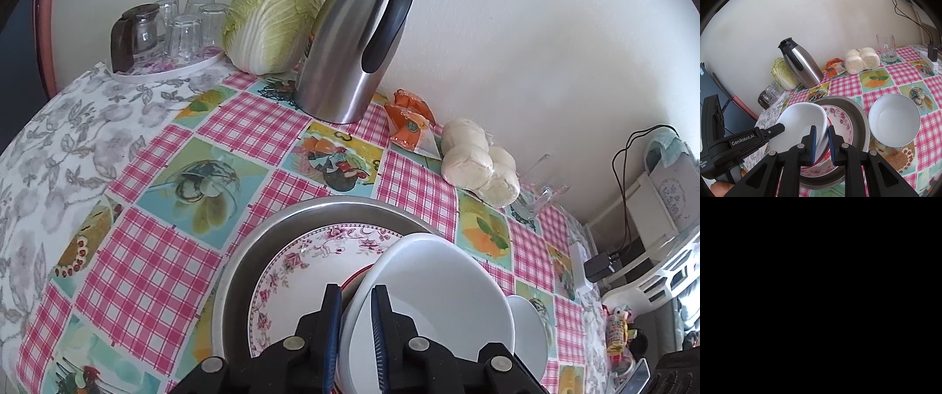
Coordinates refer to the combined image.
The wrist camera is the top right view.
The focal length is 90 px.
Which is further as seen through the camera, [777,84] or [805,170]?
[777,84]

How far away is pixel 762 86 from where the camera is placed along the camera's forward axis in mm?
815

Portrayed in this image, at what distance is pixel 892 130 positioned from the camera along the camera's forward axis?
0.469 ft

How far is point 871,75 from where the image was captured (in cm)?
29.6

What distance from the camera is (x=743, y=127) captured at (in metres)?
1.045

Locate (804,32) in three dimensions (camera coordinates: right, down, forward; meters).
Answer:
(-0.093, -0.415, 0.413)

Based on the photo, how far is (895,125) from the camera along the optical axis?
14.5cm

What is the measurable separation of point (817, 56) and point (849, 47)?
0.667 ft

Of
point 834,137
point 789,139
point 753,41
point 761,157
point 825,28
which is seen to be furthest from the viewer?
point 753,41

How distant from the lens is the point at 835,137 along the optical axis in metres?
0.093

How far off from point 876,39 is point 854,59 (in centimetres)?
28.3

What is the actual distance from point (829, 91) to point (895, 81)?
0.256 meters

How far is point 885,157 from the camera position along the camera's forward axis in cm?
13.6

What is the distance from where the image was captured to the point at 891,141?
13.0cm

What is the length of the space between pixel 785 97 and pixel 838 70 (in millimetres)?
380

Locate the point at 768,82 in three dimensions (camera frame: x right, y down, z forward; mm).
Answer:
(-499, -202, 766)

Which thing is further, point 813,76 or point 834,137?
point 813,76
